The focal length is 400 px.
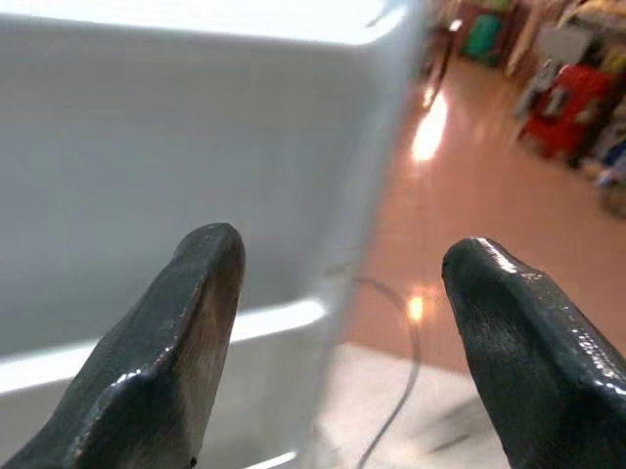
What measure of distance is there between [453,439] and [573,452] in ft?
3.13

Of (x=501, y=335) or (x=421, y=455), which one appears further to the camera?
(x=421, y=455)

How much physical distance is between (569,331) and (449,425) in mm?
969

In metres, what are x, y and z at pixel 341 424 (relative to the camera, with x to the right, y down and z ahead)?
(0.064, 0.430, 0.872)

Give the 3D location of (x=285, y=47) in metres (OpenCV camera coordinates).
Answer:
(-0.013, -0.084, 0.181)

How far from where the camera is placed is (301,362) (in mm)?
329

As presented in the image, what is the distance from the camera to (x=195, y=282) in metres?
0.07

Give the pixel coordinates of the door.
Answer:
(197,176)

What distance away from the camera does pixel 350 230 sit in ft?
0.83

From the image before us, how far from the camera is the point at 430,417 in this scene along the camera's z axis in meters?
0.90

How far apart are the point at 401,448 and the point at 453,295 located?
888 mm

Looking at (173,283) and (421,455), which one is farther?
(421,455)

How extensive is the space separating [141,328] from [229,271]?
28 millimetres

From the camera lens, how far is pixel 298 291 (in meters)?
0.29

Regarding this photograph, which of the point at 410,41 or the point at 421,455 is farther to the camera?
the point at 421,455

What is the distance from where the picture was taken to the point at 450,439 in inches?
34.18

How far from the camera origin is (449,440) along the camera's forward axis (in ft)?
2.84

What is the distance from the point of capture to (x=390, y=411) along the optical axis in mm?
901
